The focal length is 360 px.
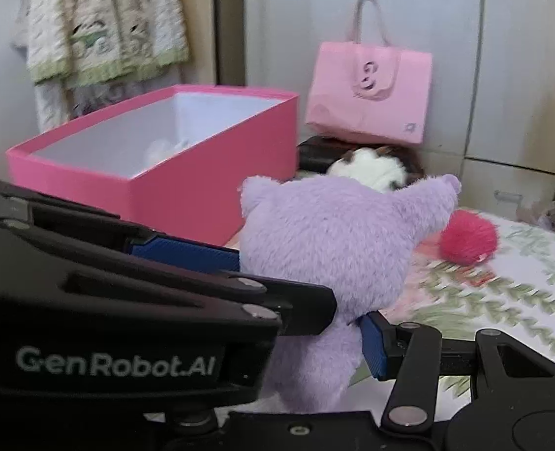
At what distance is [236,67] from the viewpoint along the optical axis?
1312mm

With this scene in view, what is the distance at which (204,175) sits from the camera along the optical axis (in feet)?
0.947

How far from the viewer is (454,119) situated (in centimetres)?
94.7

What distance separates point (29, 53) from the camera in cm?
75.3

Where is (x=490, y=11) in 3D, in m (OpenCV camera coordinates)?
(0.576, -0.593, 0.754)

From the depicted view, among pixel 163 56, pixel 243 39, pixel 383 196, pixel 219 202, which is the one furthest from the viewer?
pixel 243 39

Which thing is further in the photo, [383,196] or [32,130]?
[32,130]

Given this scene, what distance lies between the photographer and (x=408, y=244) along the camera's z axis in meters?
0.127

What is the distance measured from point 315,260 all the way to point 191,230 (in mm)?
185

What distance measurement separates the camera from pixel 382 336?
0.109 meters

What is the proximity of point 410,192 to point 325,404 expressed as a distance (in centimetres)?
8.6

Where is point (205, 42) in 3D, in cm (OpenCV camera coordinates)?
(-26.4, -65.2, 117.9)

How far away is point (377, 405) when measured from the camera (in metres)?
0.197

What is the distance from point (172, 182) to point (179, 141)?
0.317m

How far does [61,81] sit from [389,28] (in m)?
0.949

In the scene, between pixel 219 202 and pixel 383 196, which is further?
pixel 219 202

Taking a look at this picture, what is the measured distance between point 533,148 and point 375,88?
0.534 meters

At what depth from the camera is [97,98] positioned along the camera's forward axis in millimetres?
1370

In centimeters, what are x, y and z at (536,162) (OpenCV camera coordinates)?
(79.1, -19.8, 91.0)

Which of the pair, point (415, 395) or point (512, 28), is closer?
point (415, 395)

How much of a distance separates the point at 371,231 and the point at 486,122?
3.364 feet

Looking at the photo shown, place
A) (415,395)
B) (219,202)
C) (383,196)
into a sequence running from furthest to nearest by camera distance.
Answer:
(219,202) → (383,196) → (415,395)

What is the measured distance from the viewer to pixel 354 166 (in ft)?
1.154
